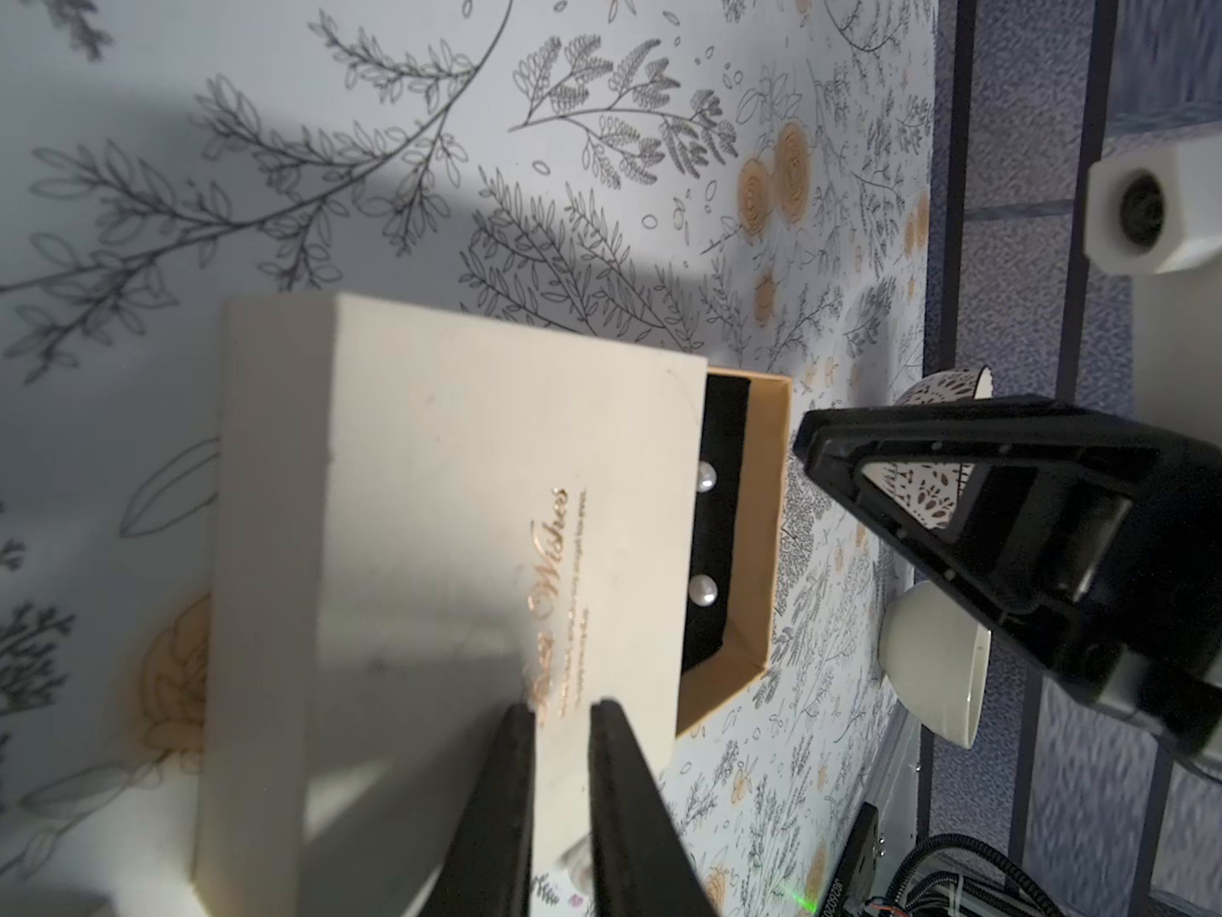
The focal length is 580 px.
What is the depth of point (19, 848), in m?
0.077
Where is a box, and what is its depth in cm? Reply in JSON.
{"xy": [457, 505], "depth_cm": 8.0}
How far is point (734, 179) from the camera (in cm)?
21.0
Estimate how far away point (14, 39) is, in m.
0.070
